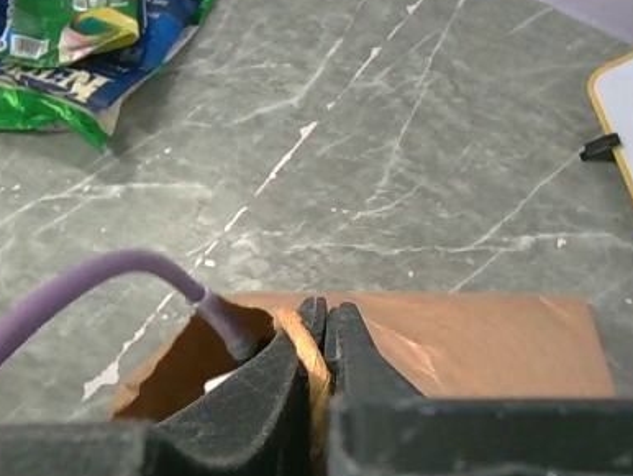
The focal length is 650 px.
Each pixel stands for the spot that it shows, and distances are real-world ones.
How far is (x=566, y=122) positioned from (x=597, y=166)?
0.184ft

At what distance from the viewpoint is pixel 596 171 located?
599 mm

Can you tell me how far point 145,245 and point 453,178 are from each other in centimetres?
29.0

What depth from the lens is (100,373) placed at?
541 millimetres

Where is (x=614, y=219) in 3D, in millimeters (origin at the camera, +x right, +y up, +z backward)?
(275, 17, -578)

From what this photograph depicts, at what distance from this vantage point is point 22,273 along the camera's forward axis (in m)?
0.582

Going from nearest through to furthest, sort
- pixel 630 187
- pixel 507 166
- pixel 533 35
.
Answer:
pixel 630 187
pixel 507 166
pixel 533 35

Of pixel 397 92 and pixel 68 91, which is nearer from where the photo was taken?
pixel 68 91

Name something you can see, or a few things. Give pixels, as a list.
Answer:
- bag [474, 338]

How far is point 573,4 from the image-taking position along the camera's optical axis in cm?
67.9

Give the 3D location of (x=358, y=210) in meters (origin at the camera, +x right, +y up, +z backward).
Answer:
(0.039, 0.025, -0.593)

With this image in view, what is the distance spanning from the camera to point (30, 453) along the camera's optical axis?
0.038 m

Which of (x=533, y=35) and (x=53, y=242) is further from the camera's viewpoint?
(x=533, y=35)

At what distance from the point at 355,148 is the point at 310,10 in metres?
0.183

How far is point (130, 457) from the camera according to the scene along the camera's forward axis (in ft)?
0.124

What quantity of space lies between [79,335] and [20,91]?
0.749 feet

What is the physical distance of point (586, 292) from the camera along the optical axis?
21.63 inches

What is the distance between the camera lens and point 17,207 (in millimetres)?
611
